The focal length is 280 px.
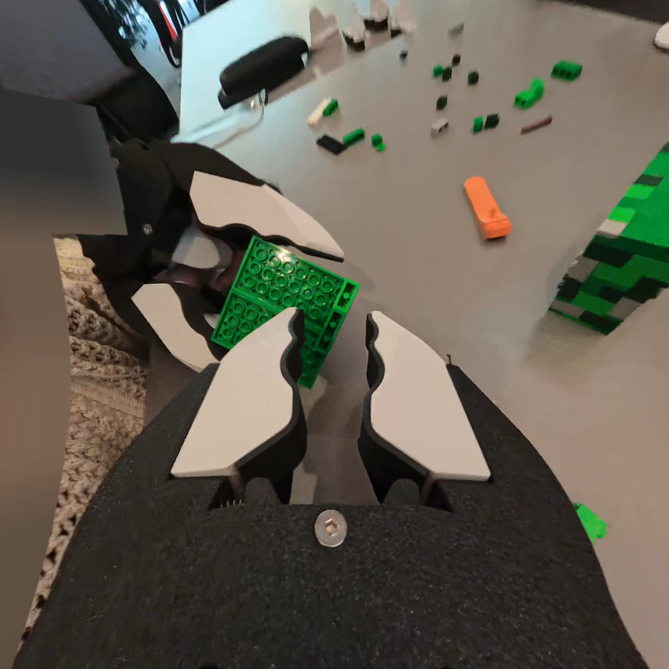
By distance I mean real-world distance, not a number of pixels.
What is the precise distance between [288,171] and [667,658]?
0.438m

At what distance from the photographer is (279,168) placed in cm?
35.1

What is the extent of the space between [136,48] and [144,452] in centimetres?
602.4

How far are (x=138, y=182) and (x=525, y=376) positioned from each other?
245mm

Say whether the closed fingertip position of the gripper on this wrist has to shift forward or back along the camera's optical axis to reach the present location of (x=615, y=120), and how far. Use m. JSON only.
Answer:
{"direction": "forward", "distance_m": 0.088}

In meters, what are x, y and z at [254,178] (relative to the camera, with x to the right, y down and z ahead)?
(-0.042, -0.081, 0.146)

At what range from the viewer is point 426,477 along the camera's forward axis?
0.062m

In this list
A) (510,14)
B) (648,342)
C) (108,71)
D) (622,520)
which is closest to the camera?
(622,520)

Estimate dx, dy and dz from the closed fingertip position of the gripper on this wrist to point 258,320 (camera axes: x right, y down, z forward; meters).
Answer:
(-0.043, 0.002, 0.015)

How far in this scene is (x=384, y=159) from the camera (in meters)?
0.299

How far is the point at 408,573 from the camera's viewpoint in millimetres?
44

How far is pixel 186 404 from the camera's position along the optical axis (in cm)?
7.7

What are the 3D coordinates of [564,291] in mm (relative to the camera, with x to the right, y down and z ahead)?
(129, -24, 158)

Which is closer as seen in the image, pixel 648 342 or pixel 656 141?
pixel 648 342

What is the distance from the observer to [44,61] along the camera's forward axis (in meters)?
0.481

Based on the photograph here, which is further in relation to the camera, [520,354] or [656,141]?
[656,141]

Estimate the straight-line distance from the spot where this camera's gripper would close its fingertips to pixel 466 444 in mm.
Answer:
89

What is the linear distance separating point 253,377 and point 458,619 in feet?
0.225

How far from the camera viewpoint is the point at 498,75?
0.310 metres

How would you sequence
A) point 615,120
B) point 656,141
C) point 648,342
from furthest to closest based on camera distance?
point 615,120 > point 656,141 > point 648,342

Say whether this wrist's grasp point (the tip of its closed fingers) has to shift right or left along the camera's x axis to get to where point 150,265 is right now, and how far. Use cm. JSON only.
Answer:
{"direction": "left", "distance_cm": 11.3}

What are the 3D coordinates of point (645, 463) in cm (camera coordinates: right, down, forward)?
(14.5, 6.0, 13.1)

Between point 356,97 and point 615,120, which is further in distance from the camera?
point 356,97

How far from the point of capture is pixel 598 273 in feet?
0.449

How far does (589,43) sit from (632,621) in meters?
0.471

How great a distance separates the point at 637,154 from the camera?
210 millimetres

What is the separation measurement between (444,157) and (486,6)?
1.078ft
